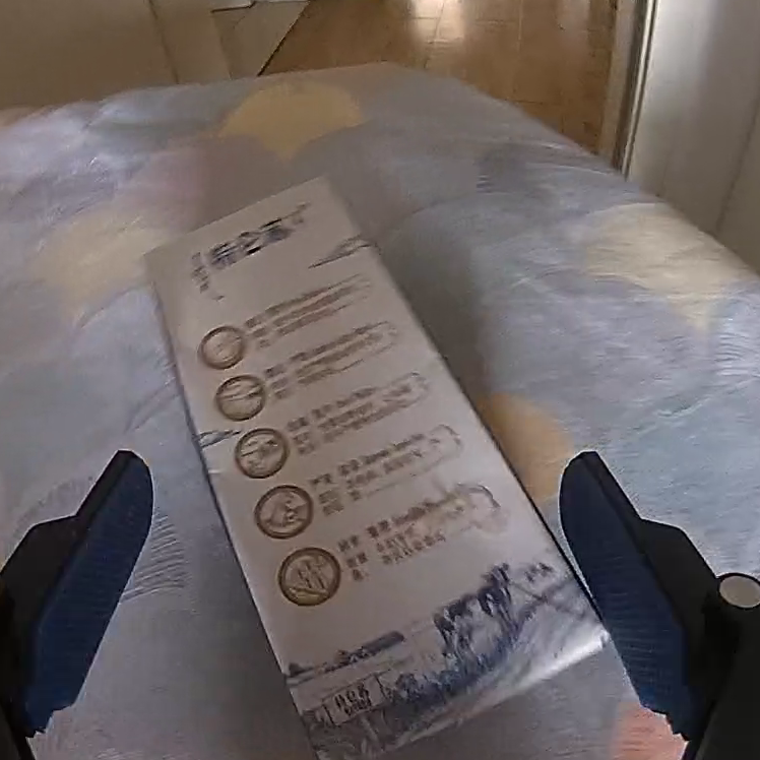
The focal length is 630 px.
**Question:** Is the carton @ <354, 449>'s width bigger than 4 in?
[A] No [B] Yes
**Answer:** [A] No

